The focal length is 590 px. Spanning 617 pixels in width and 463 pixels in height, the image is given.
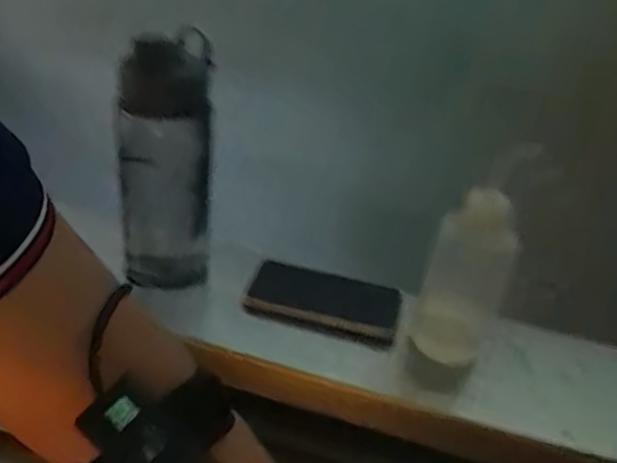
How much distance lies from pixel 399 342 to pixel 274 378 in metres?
0.13

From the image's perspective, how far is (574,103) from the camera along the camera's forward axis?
453 mm

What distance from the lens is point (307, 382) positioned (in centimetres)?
53.1

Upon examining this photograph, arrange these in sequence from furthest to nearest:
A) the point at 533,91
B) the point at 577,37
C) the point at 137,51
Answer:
the point at 137,51 → the point at 533,91 → the point at 577,37

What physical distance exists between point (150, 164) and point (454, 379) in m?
0.35

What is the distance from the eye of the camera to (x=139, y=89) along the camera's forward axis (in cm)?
50.3

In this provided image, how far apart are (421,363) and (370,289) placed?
0.10 metres

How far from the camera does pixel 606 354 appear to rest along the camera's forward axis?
0.59m

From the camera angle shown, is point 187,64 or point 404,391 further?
point 404,391

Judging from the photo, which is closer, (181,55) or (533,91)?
(533,91)

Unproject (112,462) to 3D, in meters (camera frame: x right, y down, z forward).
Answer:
(-0.090, 0.106, 0.269)

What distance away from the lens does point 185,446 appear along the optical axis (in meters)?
0.27

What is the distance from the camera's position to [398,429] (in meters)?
0.52

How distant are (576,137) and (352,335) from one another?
276 millimetres

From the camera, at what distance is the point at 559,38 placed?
30.0cm

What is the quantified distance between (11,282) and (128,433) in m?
0.09

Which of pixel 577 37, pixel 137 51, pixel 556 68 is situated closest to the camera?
pixel 577 37

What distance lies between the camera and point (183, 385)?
0.29m

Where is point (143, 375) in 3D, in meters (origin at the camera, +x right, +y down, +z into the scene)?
(-0.080, 0.069, 0.282)

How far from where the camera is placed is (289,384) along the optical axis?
0.54 m

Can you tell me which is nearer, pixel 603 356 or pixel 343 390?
pixel 343 390

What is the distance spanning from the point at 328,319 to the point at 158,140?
234 mm

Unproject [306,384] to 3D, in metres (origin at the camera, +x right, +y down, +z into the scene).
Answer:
(-0.002, 0.139, 0.532)
